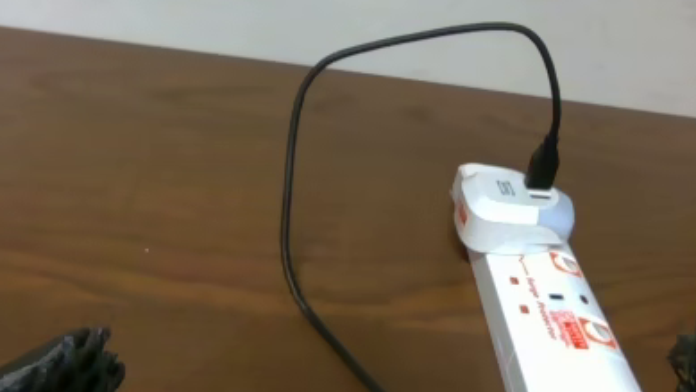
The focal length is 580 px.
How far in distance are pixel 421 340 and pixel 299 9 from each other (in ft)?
1.254

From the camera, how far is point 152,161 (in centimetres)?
43.1

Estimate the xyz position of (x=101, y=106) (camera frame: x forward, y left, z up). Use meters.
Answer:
(0.493, 0.205, 0.075)

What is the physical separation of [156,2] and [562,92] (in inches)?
17.20

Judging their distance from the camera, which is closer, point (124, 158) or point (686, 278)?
point (686, 278)

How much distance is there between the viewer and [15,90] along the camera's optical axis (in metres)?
0.497

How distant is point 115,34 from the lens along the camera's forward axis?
23.32 inches

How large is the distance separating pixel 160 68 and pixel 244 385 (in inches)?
14.81

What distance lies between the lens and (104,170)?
16.28 inches

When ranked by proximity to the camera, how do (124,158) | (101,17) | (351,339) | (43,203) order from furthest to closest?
(101,17) → (124,158) → (43,203) → (351,339)

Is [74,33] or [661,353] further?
[74,33]

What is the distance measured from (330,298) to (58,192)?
7.71 inches

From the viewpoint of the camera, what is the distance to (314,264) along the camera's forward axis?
35.9 centimetres

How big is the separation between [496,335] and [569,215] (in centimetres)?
8.5

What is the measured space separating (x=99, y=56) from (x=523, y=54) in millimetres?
430

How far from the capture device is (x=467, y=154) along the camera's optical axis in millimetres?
490

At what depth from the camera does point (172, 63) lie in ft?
1.887

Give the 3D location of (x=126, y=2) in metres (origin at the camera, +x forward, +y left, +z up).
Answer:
(0.574, 0.217, 0.190)

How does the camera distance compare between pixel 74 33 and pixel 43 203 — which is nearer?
pixel 43 203

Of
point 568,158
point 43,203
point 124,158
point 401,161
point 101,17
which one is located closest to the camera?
point 43,203

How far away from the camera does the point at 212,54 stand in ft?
1.977

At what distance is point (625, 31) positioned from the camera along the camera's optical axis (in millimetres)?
588

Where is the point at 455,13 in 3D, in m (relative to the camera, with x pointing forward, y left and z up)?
(0.579, -0.110, 0.187)
